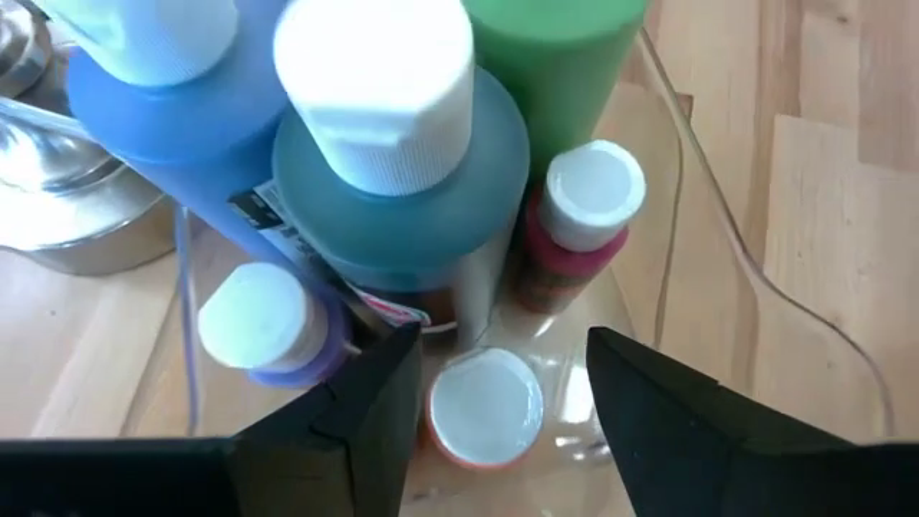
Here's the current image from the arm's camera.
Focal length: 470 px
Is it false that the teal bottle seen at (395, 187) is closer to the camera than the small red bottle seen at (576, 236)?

No

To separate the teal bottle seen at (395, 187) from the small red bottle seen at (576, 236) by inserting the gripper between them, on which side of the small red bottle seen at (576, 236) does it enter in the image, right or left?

Left

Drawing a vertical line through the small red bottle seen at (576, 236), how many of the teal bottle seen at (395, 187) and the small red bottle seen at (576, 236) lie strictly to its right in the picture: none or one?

None

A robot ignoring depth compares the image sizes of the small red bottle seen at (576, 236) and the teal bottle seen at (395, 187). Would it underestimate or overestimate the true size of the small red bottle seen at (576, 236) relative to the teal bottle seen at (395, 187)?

Underestimate

